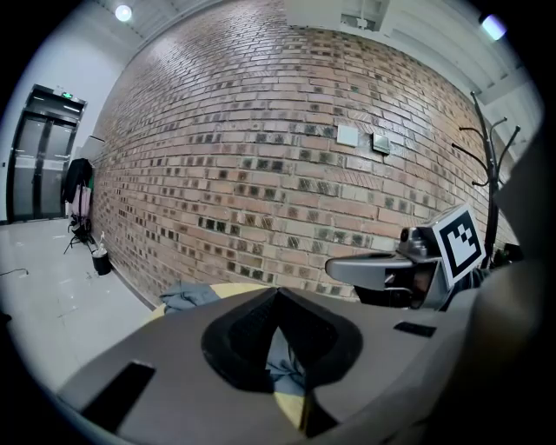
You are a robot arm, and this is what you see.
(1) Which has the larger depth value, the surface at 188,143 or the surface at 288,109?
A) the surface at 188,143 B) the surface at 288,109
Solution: A
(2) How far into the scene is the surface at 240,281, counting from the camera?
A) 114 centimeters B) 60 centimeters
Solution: B
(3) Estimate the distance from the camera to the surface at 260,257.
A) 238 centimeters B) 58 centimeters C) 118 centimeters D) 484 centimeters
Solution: B
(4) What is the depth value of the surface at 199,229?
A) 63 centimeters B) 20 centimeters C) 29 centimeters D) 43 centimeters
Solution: A
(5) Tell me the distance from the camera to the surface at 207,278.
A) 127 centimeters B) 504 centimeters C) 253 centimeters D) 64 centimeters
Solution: D
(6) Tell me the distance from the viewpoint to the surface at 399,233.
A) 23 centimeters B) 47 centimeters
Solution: B
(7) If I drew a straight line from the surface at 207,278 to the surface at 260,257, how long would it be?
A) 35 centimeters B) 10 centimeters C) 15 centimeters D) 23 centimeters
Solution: A
